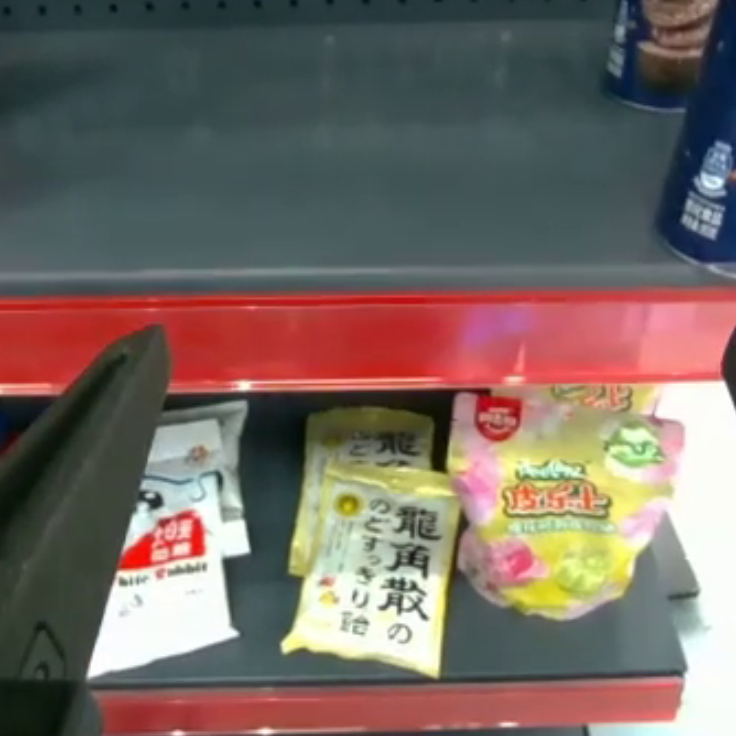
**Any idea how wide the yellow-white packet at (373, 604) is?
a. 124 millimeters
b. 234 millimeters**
a. 124 millimeters

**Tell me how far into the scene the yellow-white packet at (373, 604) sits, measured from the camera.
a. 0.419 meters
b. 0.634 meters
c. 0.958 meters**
b. 0.634 meters

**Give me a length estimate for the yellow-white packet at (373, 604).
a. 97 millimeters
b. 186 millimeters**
b. 186 millimeters

